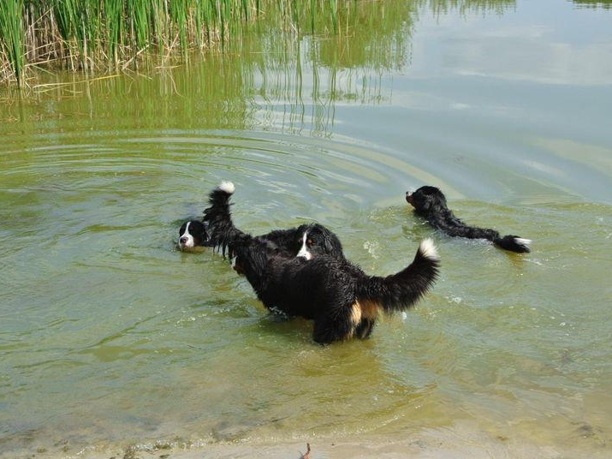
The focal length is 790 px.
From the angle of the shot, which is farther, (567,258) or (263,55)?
(263,55)

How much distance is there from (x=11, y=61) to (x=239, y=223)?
656cm

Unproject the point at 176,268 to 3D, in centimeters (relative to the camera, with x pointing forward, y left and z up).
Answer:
(680, 111, -34)

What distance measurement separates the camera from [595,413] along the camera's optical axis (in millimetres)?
4449

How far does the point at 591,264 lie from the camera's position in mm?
6493

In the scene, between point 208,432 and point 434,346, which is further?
point 434,346

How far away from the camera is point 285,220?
7.71 meters

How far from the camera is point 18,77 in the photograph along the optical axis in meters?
12.0

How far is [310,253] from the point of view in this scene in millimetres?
5949

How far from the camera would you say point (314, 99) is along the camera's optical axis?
11.7 metres

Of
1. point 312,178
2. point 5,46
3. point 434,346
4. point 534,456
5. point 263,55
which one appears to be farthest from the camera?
point 263,55

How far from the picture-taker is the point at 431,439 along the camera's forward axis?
13.8ft

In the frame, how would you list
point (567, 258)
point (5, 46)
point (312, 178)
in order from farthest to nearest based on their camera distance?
point (5, 46) → point (312, 178) → point (567, 258)

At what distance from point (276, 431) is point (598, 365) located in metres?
2.14

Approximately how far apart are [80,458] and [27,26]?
10843mm

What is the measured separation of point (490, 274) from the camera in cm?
652

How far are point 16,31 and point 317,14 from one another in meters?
7.96

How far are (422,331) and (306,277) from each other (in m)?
0.90

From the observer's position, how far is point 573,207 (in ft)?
25.3

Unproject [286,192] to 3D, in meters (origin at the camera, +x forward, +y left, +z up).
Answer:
(8.42, 0.21, 0.40)

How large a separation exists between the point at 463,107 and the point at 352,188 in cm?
336

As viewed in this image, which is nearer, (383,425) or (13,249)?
(383,425)

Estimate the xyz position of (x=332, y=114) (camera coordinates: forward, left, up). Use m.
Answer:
(11.03, -0.37, 1.61)
